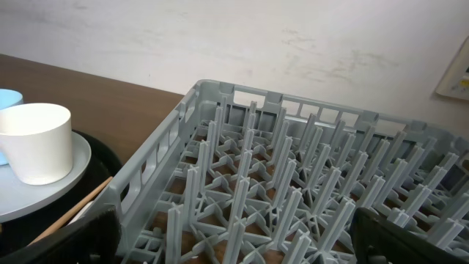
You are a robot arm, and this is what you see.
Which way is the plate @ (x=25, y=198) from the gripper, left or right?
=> Left for the plate.
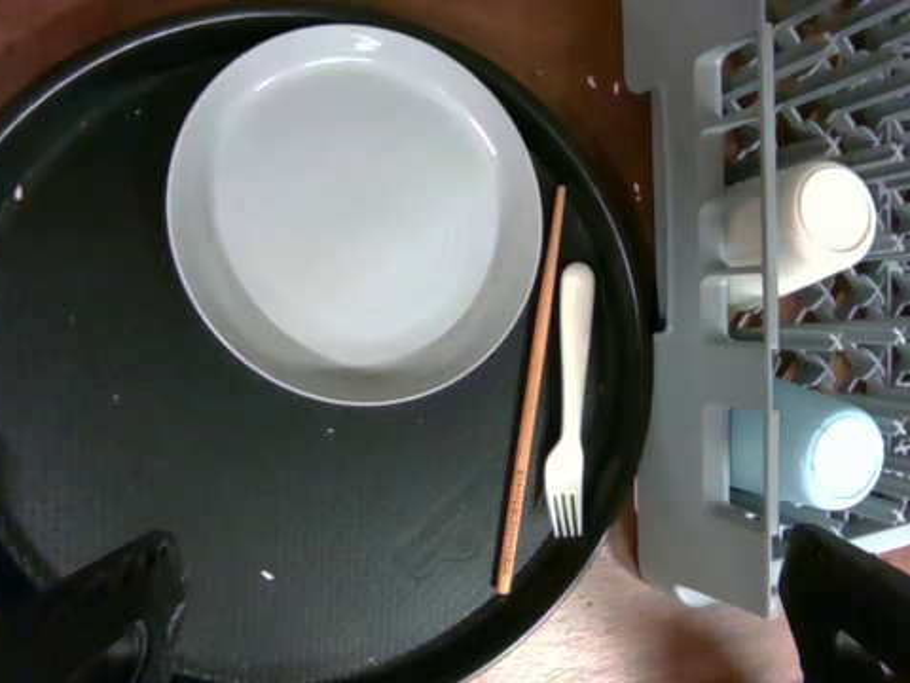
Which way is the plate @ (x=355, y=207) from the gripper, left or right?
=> Left for the plate @ (x=355, y=207).
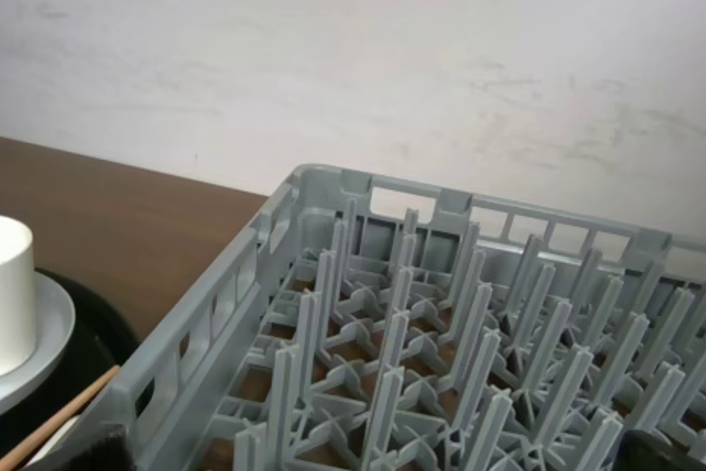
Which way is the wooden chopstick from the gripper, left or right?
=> Left for the wooden chopstick.
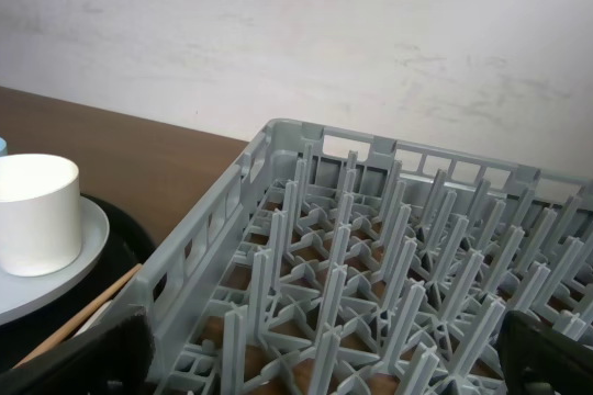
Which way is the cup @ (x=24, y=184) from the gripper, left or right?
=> Left for the cup @ (x=24, y=184).
